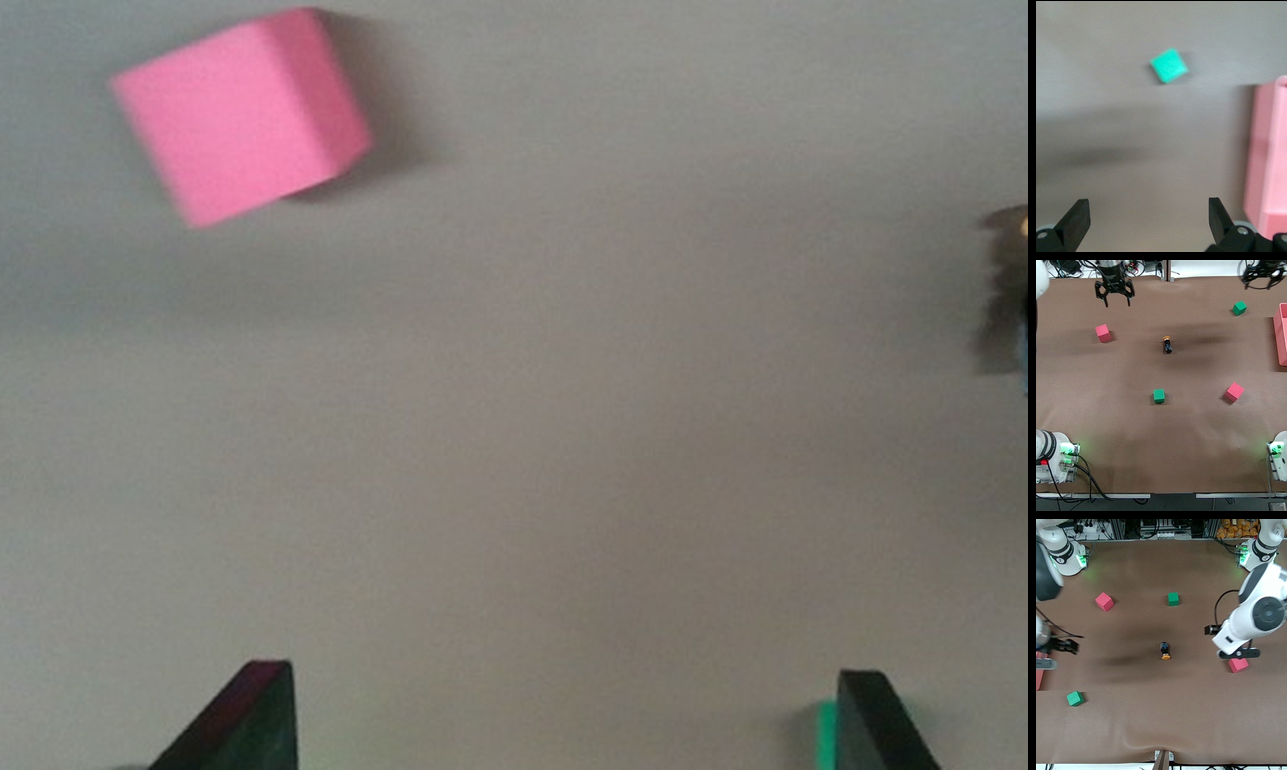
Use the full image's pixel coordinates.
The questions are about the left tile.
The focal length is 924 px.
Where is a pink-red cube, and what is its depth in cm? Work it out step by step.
Pixel: (238, 110)
Endpoints: (154, 159), (344, 74)
Size in the image = √((344 - 154)² + (159 - 74)²) = 208 px
Real size ≈ 7.9 cm
Depth = focal length · real size / size in the image = 924 · 7.9 / 208 = 35.1 cm
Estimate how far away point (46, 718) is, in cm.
53.7
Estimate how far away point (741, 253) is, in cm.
41.5
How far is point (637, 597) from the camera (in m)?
0.498
